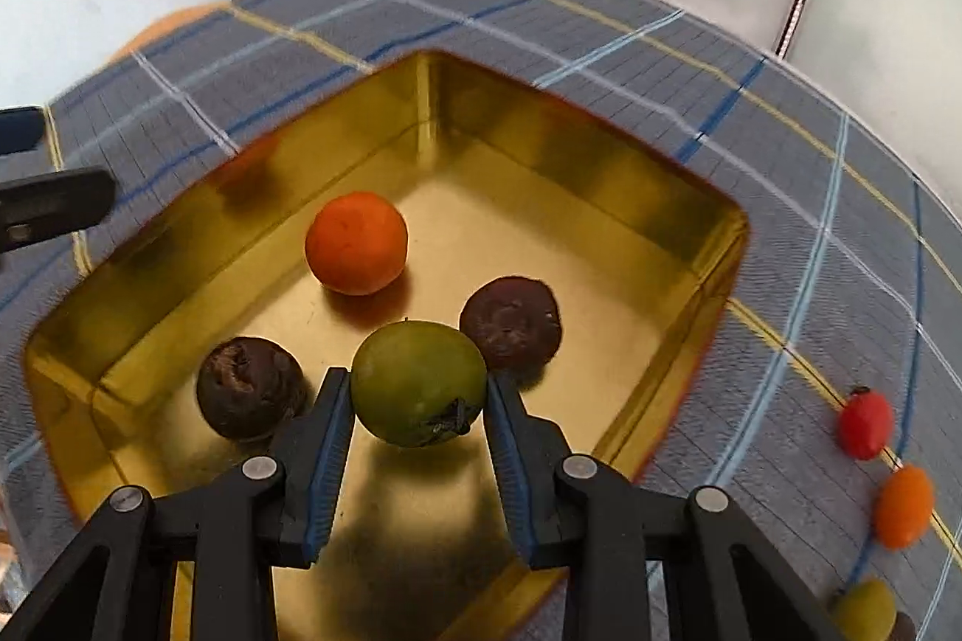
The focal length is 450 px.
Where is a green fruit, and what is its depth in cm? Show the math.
Pixel: (419, 375)
Endpoints: (350, 381), (485, 387)
Size in pixels = √((485 − 350)² + (387 − 381)²) = 135 px
True size ≈ 3.4 cm
Depth = focal length × true size / size in pixels = 450 × 3.4 / 135 = 11.3 cm
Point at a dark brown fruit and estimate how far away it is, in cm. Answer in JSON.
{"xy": [251, 385], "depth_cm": 13.8}
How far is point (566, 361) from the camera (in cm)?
16.7
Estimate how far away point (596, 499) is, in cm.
6.6
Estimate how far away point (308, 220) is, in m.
0.213
